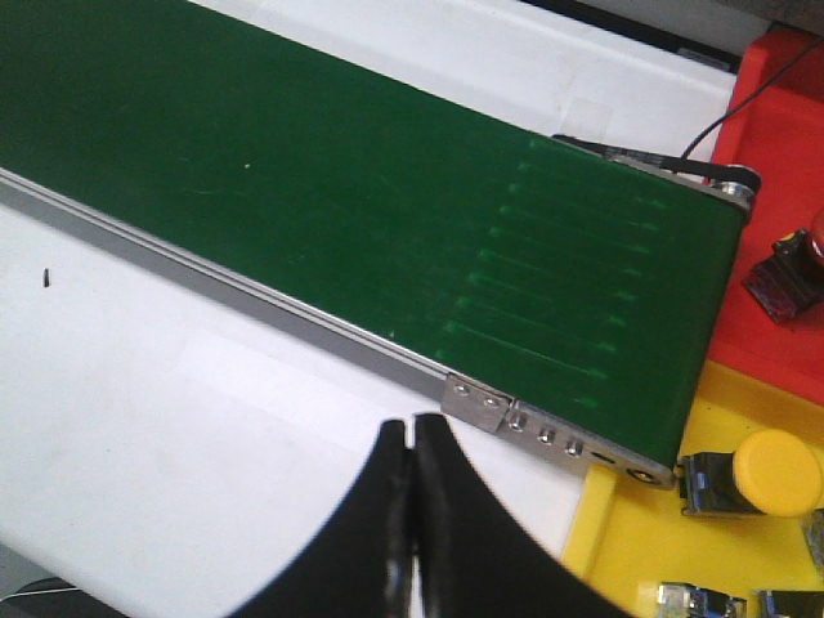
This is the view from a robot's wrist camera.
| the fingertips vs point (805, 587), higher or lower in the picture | Higher |
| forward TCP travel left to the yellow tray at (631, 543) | 168 mm |
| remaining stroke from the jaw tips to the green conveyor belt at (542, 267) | 210 mm |
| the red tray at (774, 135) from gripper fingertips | 432 mm |
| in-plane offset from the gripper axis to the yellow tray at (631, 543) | 116 mm to the right, 170 mm down |
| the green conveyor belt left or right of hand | Right |
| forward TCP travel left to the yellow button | 131 mm |
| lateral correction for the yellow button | 158 mm to the right |
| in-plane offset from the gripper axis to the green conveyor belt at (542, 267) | 68 mm to the right, 29 mm down |
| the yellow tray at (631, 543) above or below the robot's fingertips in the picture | Below |
